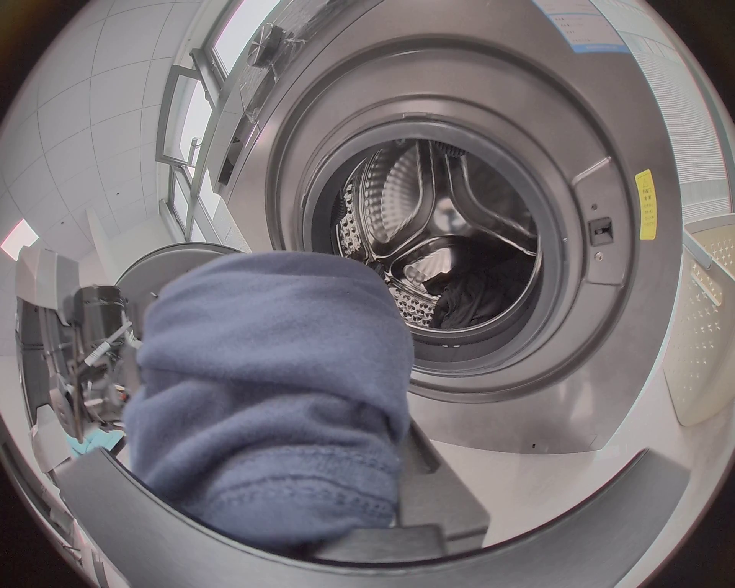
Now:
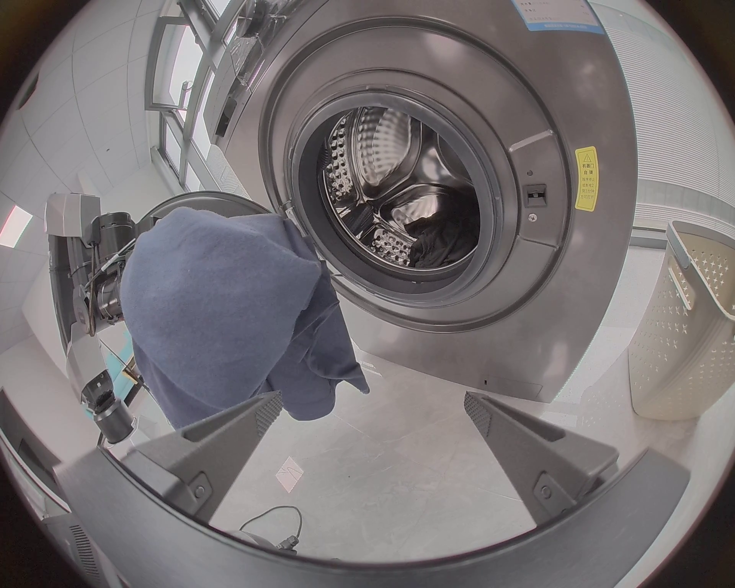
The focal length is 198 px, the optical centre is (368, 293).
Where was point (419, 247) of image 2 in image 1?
[444, 304]
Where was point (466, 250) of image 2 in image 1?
[501, 303]
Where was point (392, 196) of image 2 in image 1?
[405, 253]
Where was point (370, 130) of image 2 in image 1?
[377, 185]
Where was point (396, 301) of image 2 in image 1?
[429, 372]
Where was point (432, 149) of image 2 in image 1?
[445, 199]
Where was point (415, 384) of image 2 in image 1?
[448, 459]
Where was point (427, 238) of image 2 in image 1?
[452, 294]
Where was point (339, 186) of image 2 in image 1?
[348, 244]
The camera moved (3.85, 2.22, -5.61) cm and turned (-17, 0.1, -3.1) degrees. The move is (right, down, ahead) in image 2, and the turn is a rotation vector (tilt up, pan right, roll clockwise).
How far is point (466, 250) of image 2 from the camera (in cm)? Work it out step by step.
Match in image 1: (501, 303)
Lens distortion: too large to triangulate
Depth ≈ 38.0 cm
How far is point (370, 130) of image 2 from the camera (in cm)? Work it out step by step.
Match in image 1: (377, 185)
Lens distortion: too large to triangulate
Depth ≈ 42.4 cm
